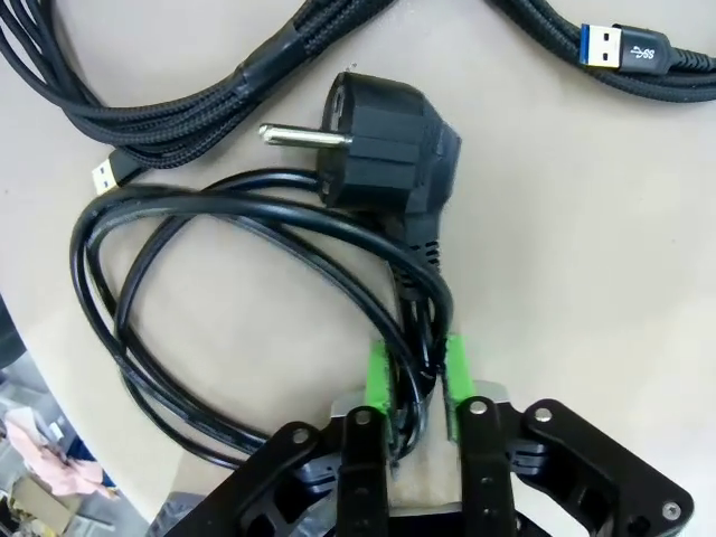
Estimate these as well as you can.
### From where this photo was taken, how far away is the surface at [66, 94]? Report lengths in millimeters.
111 millimeters

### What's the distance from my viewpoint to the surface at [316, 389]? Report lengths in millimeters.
171 millimeters

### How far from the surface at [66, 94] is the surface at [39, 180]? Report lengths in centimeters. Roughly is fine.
5 centimeters

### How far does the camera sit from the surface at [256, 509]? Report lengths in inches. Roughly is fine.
3 inches

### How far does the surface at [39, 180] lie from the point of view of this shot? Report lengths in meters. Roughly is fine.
0.14 meters

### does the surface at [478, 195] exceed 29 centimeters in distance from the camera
no

